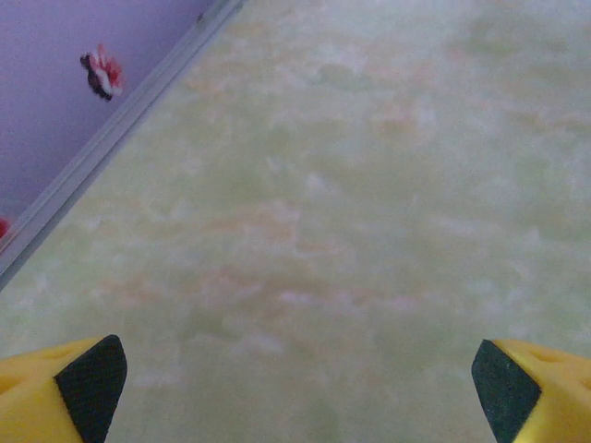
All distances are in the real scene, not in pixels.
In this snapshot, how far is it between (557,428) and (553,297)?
118mm

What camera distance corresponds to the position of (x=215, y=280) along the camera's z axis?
181 millimetres

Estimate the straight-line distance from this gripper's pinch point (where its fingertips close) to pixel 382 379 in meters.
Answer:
0.07

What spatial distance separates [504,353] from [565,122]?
0.20m

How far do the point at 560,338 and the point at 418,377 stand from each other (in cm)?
6.3

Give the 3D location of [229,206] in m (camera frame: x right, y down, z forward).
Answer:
(-0.037, -0.008, 0.206)

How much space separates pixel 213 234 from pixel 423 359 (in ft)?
0.39

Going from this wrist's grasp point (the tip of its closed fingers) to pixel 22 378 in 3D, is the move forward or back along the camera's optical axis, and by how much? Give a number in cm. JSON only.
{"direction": "back", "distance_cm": 2.5}

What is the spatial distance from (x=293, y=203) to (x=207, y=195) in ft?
0.17

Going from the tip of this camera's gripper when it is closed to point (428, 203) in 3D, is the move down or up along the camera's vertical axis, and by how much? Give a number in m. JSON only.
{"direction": "up", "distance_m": 0.039}

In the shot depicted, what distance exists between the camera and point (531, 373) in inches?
2.85

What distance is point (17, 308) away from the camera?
182mm

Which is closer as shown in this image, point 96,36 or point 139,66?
point 96,36

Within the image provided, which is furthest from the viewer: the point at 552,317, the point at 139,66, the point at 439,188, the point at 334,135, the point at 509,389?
the point at 139,66

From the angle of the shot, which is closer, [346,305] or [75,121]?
[346,305]

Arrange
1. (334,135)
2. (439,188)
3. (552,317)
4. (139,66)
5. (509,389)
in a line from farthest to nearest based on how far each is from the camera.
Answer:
(139,66)
(334,135)
(439,188)
(552,317)
(509,389)

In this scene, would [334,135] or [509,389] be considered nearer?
[509,389]

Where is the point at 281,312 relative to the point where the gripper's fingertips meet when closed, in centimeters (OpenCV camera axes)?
(-0.8, 1.3, 7.4)

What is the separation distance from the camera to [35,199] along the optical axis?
262 millimetres

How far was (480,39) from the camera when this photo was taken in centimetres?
27.3

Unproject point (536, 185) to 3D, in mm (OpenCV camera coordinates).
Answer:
(131, -19, 196)

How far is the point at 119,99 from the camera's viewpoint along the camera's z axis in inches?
12.80

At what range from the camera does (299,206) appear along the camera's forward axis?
20.2 cm

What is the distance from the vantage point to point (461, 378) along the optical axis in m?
0.15

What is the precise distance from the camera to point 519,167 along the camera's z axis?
20.4 cm

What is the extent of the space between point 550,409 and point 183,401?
5.24 inches

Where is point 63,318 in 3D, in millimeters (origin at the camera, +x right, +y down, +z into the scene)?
(-114, 48, 177)
